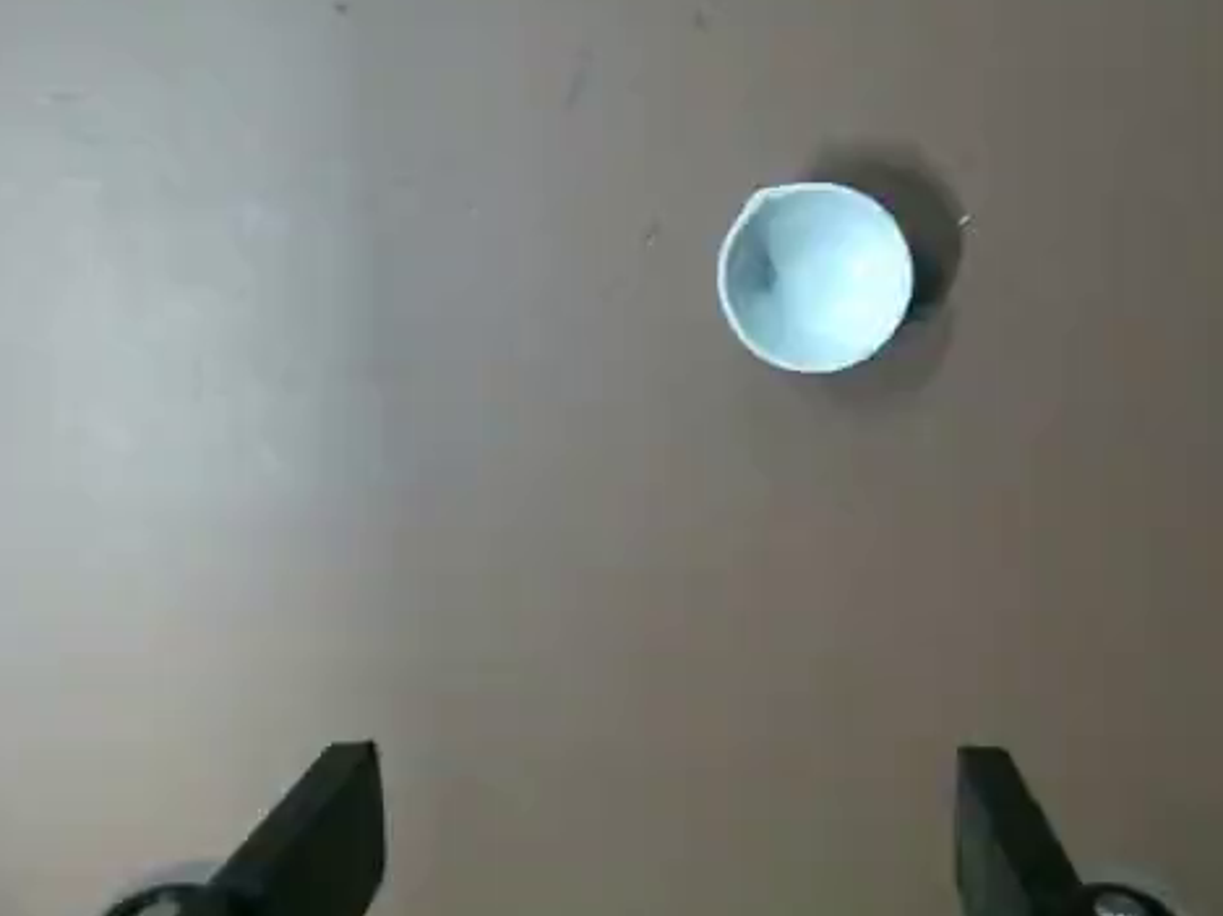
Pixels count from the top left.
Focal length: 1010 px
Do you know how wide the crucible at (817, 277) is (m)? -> about 0.067m
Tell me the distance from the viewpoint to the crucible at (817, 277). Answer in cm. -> about 36.0cm
